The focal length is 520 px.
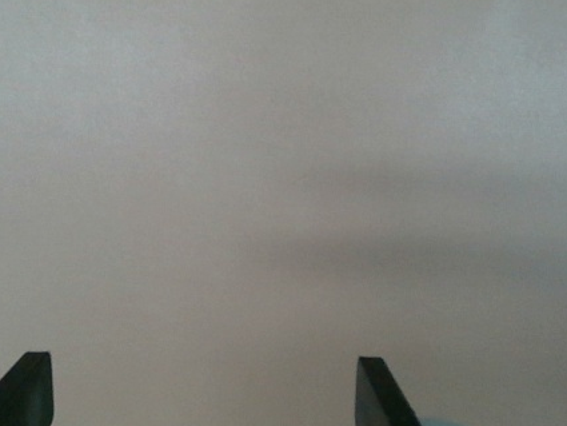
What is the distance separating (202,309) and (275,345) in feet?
0.318

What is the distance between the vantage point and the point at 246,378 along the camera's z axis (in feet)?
2.055

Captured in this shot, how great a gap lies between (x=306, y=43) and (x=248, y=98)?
8.7cm

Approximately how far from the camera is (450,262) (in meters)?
0.622

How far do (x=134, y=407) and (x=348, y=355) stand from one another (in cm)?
26.6

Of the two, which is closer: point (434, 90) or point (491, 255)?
point (434, 90)

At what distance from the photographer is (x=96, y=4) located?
0.535 metres

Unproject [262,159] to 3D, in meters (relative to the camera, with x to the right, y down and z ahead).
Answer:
(-0.025, -0.060, 0.582)

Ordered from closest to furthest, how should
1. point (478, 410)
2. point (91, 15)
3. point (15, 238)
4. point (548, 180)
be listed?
point (91, 15) < point (15, 238) < point (548, 180) < point (478, 410)

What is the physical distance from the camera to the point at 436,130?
0.593m

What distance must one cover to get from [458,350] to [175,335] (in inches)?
13.24

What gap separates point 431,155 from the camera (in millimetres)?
598

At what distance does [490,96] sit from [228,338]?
406mm

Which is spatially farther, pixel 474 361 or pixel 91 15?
pixel 474 361

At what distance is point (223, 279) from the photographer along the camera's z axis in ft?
1.977

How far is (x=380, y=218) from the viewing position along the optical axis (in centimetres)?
60.5

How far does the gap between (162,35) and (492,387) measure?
1.860 ft

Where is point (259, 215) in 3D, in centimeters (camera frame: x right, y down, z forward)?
(-2.8, 0.3, 59.3)

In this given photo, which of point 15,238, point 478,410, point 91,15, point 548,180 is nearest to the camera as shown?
point 91,15

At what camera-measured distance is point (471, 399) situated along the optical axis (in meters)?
0.655

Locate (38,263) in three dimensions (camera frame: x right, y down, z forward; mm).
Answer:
(-285, 59, 581)

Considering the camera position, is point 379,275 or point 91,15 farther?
point 379,275

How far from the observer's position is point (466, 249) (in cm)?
62.1
